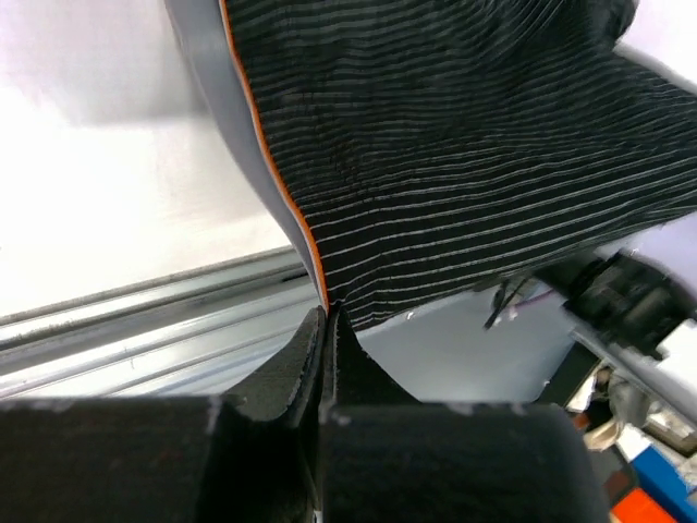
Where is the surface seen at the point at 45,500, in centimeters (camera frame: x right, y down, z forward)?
(-2.1, 1.6, 3.0)

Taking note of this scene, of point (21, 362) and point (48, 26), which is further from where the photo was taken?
point (21, 362)

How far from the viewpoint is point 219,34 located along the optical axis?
180mm

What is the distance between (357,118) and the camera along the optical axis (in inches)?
7.65

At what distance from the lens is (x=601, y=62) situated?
0.243m

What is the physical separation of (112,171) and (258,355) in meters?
0.189

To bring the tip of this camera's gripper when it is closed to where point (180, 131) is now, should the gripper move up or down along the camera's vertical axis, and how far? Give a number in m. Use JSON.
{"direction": "up", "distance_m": 0.083}

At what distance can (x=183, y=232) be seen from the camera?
0.244 m

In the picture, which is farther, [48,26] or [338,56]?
[338,56]

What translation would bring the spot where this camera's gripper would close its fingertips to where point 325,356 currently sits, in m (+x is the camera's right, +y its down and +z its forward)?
(0.000, 0.004, -0.050)

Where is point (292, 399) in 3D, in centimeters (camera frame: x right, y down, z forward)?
(-0.9, 2.3, 7.4)

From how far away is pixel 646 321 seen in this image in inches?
14.87

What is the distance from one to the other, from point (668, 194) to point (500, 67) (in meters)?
0.109

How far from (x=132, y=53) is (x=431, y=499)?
20.8 cm

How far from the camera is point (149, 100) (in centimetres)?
19.4

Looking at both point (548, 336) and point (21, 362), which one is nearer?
point (21, 362)

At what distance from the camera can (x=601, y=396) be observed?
0.841m

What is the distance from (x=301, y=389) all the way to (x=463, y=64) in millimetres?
215

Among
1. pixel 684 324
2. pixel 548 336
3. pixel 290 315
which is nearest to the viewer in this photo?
pixel 290 315

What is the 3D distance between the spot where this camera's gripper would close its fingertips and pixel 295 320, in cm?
20.1

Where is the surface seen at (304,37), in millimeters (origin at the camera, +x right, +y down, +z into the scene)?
(-20, -109, 202)

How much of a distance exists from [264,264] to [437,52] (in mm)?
166

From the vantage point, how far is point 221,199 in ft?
0.799

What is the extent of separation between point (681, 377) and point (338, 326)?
15.36 inches

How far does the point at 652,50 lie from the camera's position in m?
0.369

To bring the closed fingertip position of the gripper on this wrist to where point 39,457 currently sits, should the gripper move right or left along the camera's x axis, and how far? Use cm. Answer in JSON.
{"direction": "left", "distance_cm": 1.8}

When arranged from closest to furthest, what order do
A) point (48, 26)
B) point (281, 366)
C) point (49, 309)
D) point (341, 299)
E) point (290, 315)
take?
point (281, 366), point (341, 299), point (48, 26), point (49, 309), point (290, 315)
